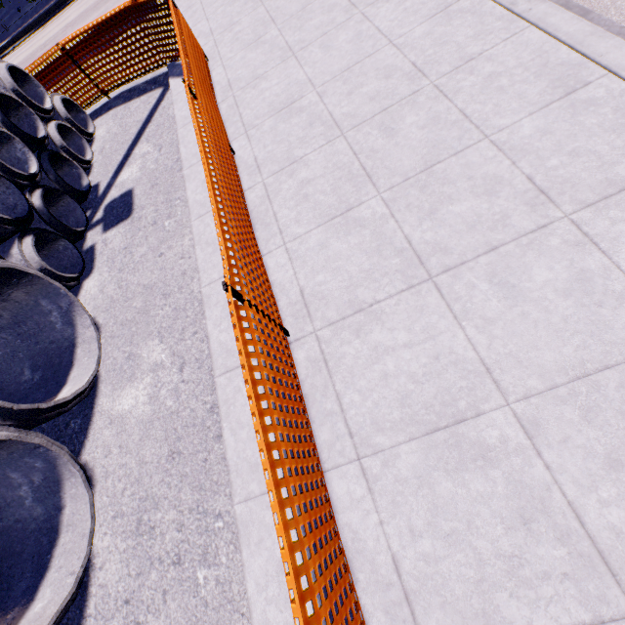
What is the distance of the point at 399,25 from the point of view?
15.3ft

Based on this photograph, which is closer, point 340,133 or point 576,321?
point 576,321

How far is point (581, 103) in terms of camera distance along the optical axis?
3129 millimetres

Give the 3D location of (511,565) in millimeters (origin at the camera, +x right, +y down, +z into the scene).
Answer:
(1307, 1666, 2055)

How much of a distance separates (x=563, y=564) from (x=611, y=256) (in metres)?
2.28

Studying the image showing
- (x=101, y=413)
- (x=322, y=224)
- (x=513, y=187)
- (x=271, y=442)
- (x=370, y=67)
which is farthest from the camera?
(x=370, y=67)

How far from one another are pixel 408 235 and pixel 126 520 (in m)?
4.26

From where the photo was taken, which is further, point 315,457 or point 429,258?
point 429,258

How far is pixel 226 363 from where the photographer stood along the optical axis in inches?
137

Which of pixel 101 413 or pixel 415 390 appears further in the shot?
pixel 101 413

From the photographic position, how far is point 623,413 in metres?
2.14

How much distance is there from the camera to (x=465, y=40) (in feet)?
13.3

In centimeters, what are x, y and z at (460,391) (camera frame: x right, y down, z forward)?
(120, 64, 254)

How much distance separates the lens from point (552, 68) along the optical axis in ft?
11.2

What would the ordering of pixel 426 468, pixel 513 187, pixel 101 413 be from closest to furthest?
pixel 426 468, pixel 513 187, pixel 101 413

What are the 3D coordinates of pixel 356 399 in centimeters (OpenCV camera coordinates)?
(40, 79, 281)

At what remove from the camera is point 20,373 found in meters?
4.82

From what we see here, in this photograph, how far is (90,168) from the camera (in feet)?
22.8

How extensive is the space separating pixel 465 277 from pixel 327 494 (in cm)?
225

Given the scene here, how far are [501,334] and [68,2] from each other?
23.1 metres

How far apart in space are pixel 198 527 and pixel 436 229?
3.76 metres

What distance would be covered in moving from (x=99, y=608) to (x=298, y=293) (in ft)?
12.2

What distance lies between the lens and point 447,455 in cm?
241
